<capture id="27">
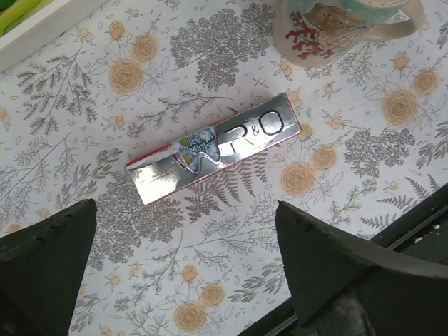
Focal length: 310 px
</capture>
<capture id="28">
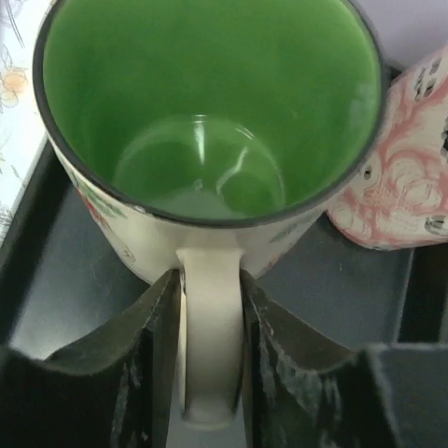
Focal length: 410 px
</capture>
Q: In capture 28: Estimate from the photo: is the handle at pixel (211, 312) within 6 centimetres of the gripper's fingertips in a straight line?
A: yes
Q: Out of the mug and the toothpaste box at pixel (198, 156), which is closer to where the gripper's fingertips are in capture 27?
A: the toothpaste box
